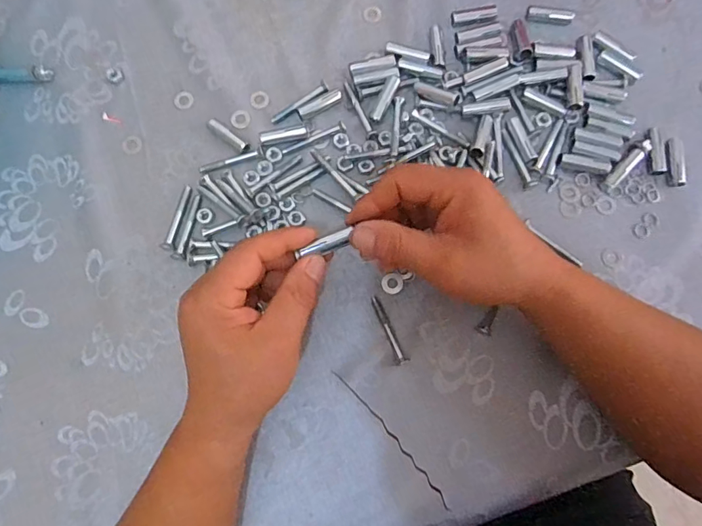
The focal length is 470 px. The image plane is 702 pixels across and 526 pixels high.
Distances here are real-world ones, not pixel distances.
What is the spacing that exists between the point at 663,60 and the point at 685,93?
1.34 inches

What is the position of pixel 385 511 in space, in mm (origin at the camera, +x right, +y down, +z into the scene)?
(25, 181, 341)

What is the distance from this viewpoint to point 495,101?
396 millimetres

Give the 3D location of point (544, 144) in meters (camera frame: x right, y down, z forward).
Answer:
(0.162, -0.099, 0.394)

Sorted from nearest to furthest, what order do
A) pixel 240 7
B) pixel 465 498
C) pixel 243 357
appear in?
pixel 243 357 → pixel 465 498 → pixel 240 7

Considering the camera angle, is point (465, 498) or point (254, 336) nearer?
point (254, 336)

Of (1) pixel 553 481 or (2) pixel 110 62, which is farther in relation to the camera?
(2) pixel 110 62

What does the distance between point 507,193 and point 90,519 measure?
39.8cm

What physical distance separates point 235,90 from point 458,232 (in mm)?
241

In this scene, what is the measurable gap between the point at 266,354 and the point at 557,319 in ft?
0.607

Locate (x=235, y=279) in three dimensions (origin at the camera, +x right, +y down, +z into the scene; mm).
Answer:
(-67, 10, 273)

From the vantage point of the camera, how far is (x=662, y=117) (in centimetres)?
39.7

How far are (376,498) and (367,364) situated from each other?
0.096 metres

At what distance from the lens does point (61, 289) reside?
375 millimetres

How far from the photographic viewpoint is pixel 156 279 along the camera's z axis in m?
0.375

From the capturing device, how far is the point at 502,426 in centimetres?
35.5

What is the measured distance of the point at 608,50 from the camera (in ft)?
1.329

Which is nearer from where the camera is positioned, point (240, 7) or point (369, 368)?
point (369, 368)

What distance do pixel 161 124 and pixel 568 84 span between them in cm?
34.6

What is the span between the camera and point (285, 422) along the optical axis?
1.160ft

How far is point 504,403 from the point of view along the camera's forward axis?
357 millimetres

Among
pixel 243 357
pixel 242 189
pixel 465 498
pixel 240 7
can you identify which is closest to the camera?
pixel 243 357

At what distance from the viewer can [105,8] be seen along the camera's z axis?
1.391 ft
